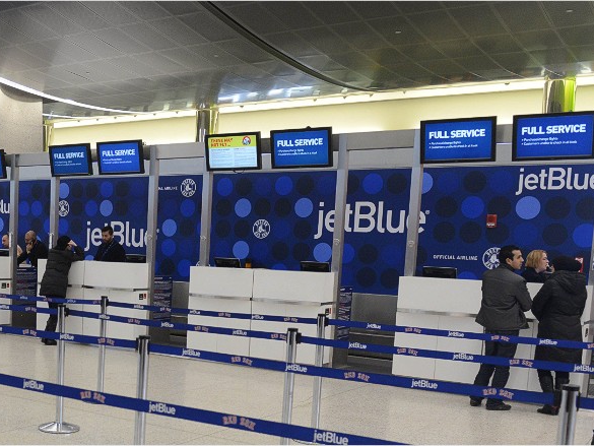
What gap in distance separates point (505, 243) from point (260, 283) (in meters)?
3.33

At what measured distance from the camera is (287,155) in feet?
29.1

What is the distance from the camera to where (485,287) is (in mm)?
6806

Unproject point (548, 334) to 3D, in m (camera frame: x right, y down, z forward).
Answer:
(2.41, 1.07, 6.63)

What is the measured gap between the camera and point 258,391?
7.06m

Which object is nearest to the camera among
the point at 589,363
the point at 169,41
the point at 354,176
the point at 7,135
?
the point at 589,363

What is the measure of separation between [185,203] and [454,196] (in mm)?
4609

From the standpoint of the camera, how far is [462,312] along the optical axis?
7549 millimetres

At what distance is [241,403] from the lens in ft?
21.2

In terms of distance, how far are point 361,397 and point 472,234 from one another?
11.8 feet

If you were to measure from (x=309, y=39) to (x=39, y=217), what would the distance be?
241 inches

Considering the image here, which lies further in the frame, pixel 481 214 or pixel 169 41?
pixel 169 41

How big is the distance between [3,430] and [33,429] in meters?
0.20

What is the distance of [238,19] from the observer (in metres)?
11.4

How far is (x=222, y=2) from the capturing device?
34.9 feet

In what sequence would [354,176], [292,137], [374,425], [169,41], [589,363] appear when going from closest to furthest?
[374,425], [589,363], [292,137], [354,176], [169,41]

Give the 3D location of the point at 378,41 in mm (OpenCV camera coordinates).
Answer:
(1432, -3203, 12264)

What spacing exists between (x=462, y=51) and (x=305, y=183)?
14.3 ft

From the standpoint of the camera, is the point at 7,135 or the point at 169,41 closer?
the point at 169,41

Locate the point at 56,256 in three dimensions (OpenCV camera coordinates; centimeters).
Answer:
(-352, 49, 1023)

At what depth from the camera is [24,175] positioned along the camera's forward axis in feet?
43.5

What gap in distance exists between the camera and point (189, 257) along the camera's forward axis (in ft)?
38.5
